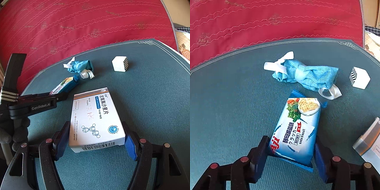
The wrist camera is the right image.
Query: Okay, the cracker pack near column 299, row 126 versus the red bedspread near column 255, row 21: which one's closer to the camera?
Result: cracker pack
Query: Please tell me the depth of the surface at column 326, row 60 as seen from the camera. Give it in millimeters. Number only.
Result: 252
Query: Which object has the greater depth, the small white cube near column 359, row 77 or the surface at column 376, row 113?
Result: small white cube near column 359, row 77
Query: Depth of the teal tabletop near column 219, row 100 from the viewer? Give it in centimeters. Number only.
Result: 17.6
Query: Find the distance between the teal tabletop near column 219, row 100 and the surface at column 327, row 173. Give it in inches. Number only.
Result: 7.7
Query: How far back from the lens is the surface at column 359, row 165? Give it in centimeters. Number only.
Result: 5.8
